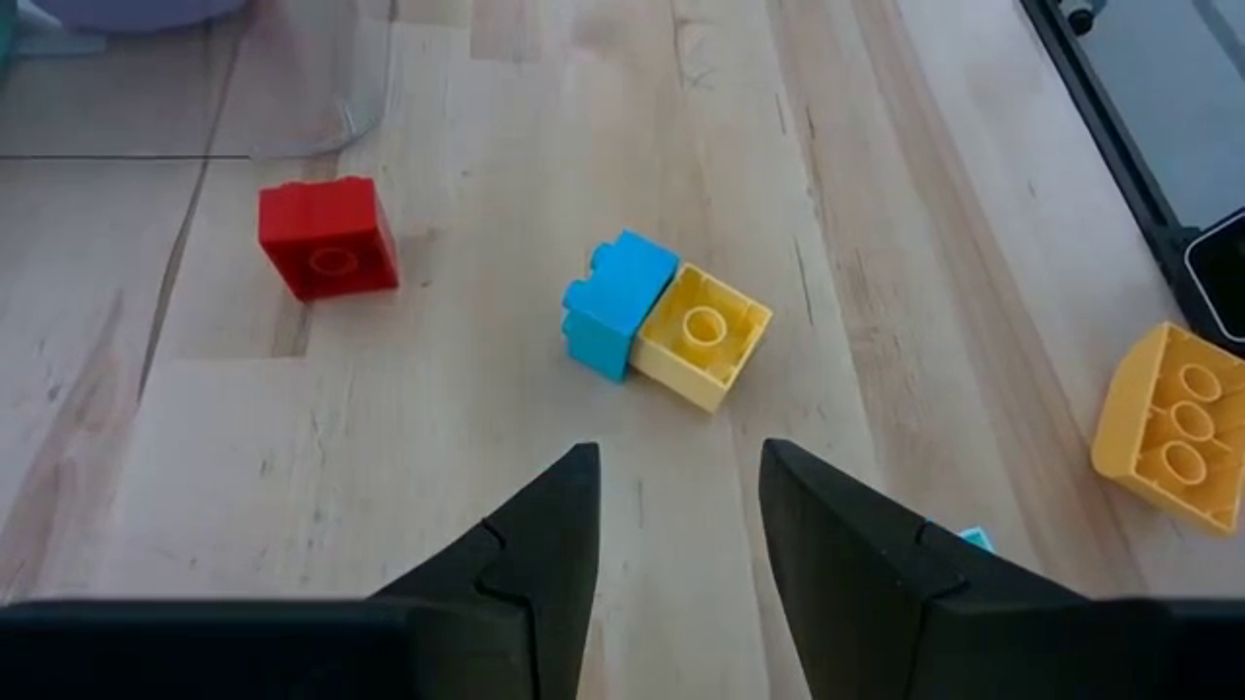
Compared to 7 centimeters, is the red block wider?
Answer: no
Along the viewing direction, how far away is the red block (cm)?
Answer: 17.8
